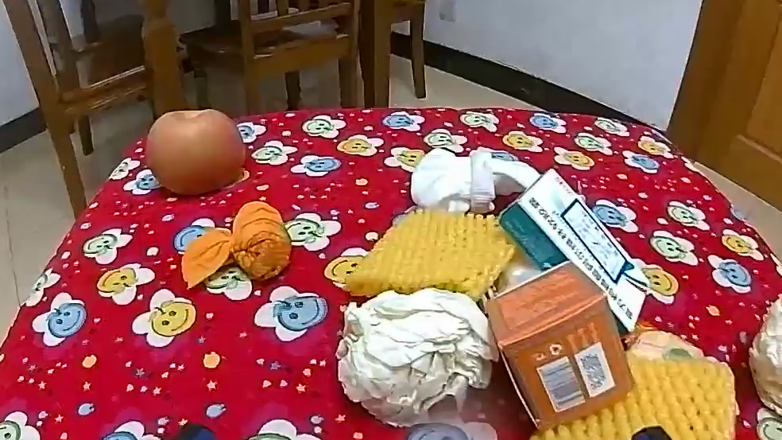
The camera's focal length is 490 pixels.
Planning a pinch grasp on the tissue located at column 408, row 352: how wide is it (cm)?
Around 6.4 cm across.
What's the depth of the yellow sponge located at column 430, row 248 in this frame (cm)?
Its depth is about 26.1 cm.
